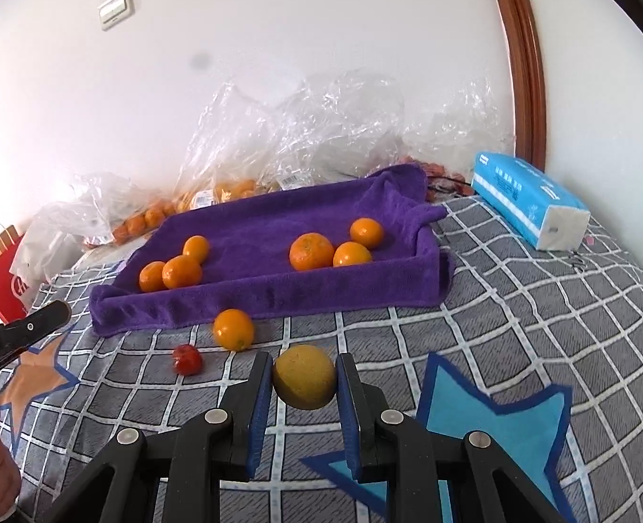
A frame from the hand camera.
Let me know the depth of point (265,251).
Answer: 0.328 m
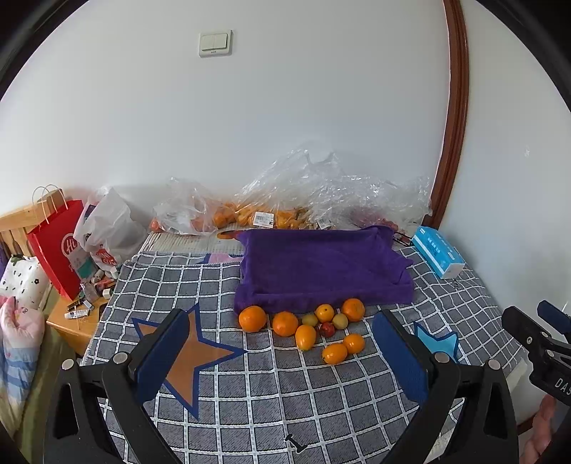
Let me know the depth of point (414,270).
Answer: 0.474 m
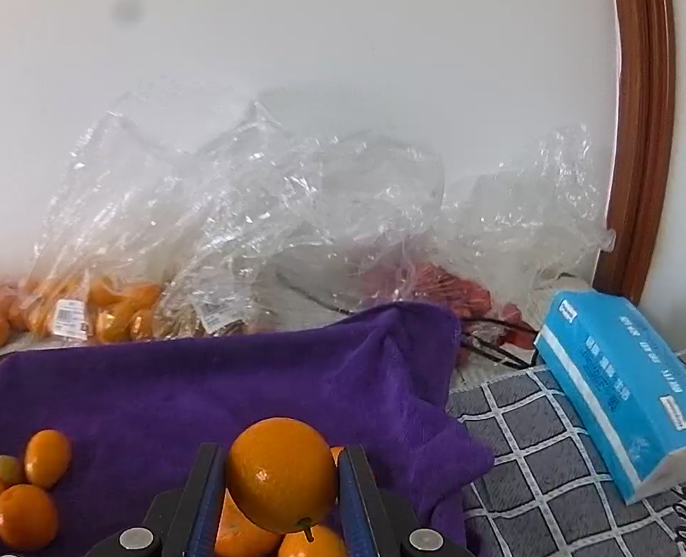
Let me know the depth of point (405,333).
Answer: 0.326 m
